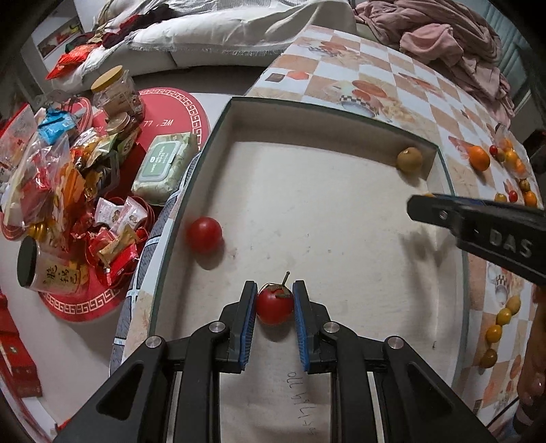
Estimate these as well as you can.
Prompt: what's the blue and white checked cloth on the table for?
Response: the checks are orange-brown and cream, not blue

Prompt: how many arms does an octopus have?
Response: eight

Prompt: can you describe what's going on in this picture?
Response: a robot gripper is working over a pale, shallow tray with a few small round fruit-like things in it. the tray sits on a patterned tablecloth, with jars and wrapped snacks on a red surface to the left and more small fruit-like items to the right. another dark gripper-like tool reaches in from the right, and there's pale fabric in the background.

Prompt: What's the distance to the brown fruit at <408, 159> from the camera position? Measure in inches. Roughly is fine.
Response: 6 inches

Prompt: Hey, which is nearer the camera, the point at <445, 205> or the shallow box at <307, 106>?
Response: the point at <445, 205>

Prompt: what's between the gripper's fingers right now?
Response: a small round red fruit with a stem

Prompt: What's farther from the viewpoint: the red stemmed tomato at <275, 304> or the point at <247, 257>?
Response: the point at <247, 257>

